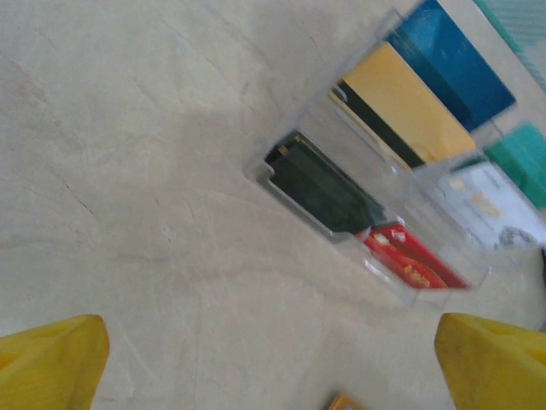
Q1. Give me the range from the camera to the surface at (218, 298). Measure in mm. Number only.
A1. 240

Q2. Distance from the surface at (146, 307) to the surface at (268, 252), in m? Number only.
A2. 0.09

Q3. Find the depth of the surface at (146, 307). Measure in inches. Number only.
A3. 9

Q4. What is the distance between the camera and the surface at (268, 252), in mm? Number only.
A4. 256

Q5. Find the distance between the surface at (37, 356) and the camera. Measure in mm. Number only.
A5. 67

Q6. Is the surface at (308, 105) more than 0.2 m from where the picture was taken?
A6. yep

